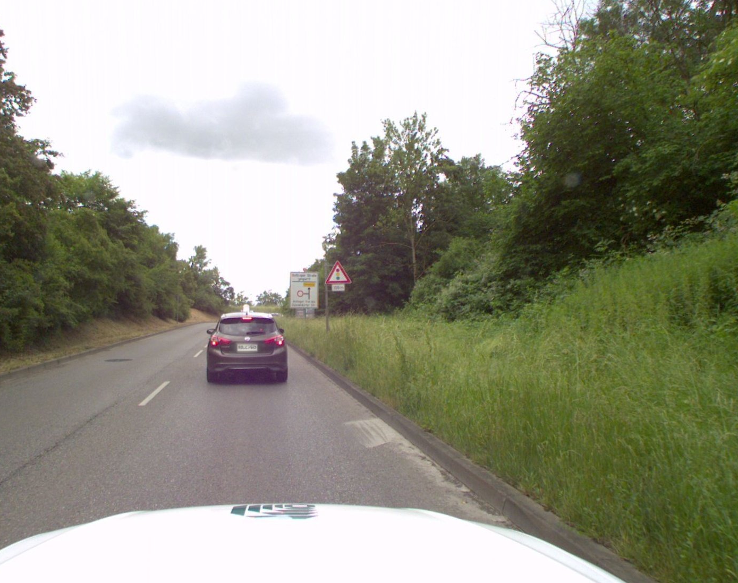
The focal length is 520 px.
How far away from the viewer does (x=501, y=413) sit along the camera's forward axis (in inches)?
192

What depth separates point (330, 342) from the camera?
13.8 meters

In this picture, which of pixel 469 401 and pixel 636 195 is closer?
pixel 469 401

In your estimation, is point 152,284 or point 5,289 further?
point 152,284

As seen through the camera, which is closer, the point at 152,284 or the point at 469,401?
the point at 469,401

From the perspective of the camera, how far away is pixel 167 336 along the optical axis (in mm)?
27612

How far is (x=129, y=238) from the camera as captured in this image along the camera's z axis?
1138 inches

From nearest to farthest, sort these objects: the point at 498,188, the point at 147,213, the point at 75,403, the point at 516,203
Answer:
the point at 75,403
the point at 516,203
the point at 498,188
the point at 147,213

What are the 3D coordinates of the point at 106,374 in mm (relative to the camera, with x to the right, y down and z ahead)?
(-6410, 1979, 11451)

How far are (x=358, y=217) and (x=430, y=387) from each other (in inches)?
1204

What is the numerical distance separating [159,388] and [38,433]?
3.74 metres

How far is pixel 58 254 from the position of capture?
687 inches

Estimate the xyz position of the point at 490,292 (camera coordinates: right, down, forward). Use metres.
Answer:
(4.19, 0.07, 20.38)

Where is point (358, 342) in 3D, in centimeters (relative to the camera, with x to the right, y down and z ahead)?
(-35, 113, 1153)

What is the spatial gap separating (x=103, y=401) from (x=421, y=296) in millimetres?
22448

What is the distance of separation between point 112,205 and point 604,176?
2472cm

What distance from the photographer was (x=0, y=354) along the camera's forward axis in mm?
12967

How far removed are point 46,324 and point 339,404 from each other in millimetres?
11403

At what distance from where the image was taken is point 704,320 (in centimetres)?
788

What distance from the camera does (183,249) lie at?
43.0m

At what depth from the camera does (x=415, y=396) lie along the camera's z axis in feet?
22.9

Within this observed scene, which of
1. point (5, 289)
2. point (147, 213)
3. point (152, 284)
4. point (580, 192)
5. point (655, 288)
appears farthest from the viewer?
point (152, 284)

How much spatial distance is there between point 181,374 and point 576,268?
1470 cm
